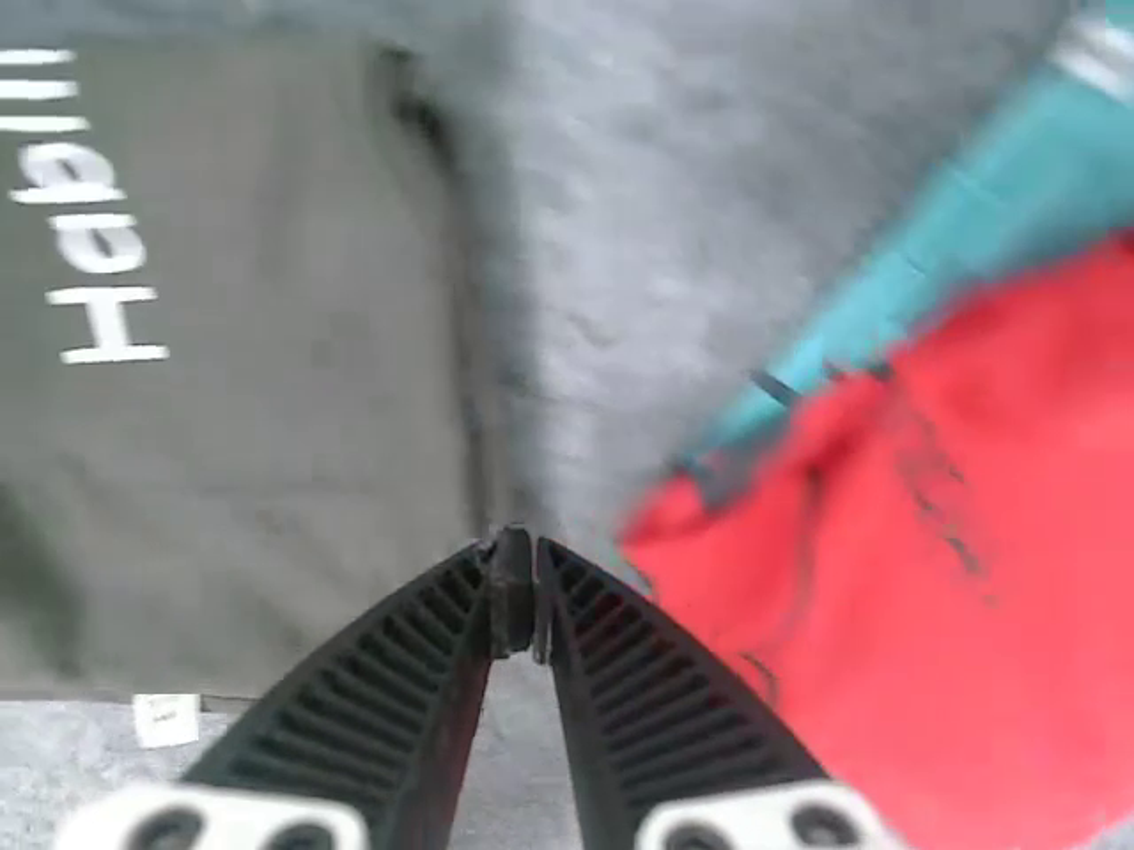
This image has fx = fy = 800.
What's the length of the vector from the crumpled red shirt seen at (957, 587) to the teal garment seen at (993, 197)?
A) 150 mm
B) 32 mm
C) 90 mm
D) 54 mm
C
